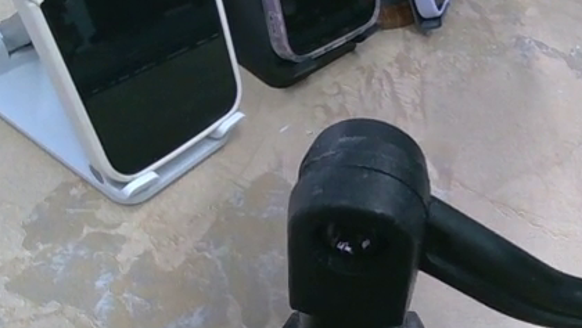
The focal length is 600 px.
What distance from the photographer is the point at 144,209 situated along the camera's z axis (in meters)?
0.267

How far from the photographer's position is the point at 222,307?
237mm

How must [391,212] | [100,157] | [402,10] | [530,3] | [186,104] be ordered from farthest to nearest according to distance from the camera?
[530,3]
[402,10]
[186,104]
[100,157]
[391,212]

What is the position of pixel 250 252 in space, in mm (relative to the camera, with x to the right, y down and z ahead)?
(-16, 38, 256)

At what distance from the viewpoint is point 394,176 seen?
92mm

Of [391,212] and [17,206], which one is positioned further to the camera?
[17,206]

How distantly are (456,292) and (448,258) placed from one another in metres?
0.158

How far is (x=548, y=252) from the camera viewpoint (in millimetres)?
267

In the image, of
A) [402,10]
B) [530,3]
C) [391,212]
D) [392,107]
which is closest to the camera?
[391,212]

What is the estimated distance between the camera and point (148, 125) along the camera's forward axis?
0.250 m

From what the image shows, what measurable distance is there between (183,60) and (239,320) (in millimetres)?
106

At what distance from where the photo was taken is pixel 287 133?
0.306 metres

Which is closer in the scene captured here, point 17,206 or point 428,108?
point 17,206

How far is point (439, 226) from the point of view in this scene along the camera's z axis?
0.100m

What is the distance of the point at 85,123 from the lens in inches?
9.05

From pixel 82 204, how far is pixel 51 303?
4.8cm

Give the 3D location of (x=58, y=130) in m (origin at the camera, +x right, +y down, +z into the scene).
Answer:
(-0.100, -0.013, 0.285)

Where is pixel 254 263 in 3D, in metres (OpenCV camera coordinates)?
(-0.015, 0.042, 0.252)

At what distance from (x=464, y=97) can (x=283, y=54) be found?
110 mm

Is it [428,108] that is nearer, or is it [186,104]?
[186,104]

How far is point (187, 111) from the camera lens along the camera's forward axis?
26.2 centimetres

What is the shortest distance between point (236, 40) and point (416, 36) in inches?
4.50
